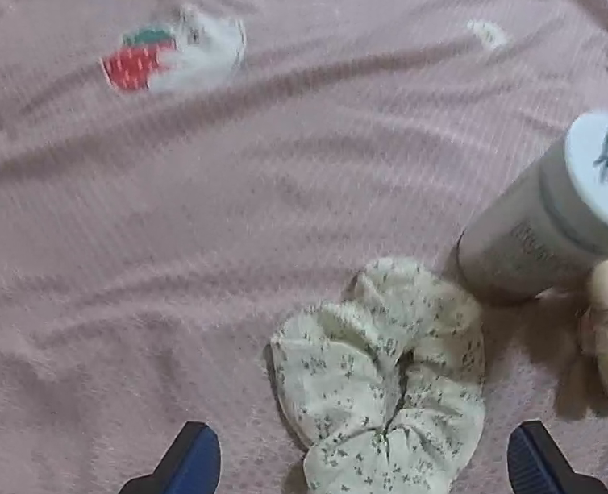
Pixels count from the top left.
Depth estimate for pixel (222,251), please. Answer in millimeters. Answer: It's about 221 mm away.
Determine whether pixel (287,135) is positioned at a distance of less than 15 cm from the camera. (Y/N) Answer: N.
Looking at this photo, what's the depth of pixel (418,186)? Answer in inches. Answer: Roughly 9.7 in from the viewpoint.
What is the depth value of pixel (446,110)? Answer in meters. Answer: It's about 0.275 m away.
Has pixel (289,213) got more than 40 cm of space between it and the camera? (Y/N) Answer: N.
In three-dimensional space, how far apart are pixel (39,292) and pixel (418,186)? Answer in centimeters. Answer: Straight line: 19.3 cm.
